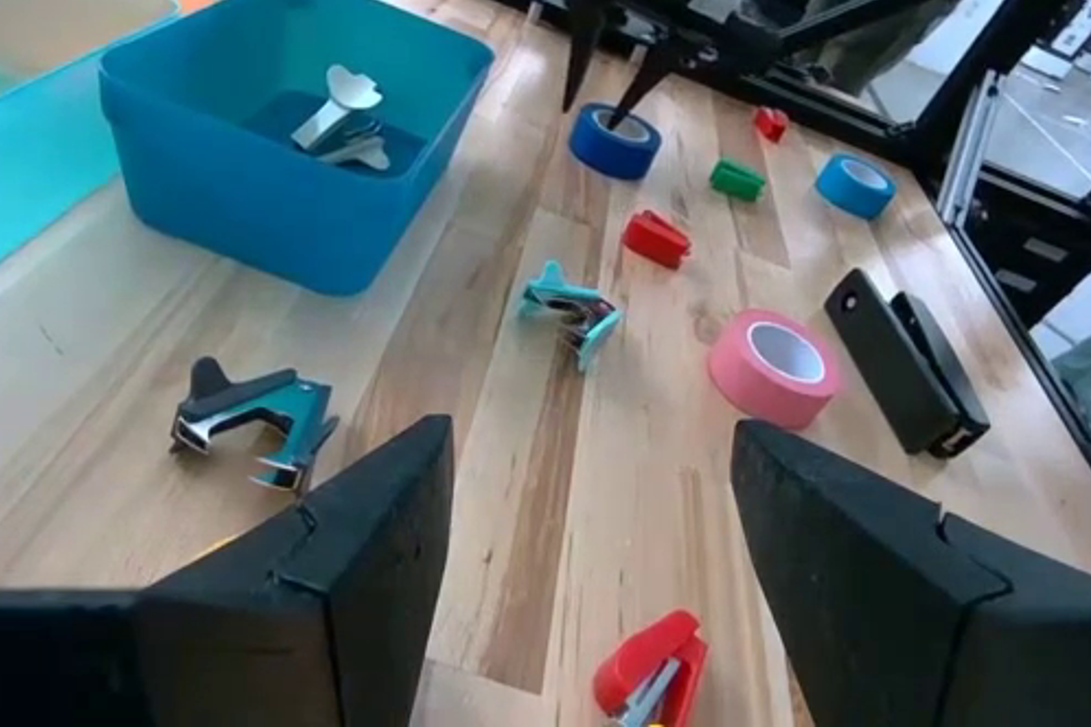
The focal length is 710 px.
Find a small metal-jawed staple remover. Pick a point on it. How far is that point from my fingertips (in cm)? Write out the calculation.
Where the fingertips would meet: pixel (598, 463), depth ≈ 11.0 cm
Small metal-jawed staple remover: pixel (281, 399), depth ≈ 24.5 cm
Forward = object depth - fingertip depth = 24.5 - 11.0 = 13.5 cm
Right of the fingertips ≈ -9.7 cm
Down from the fingertips ≈ 0.2 cm
Distance = √(forward² + right² + down²) = √(13.5² + (-9.7)² + 0.2²) = 16.6 cm
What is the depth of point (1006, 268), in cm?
77.6
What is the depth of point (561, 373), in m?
0.327
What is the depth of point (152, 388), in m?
0.250
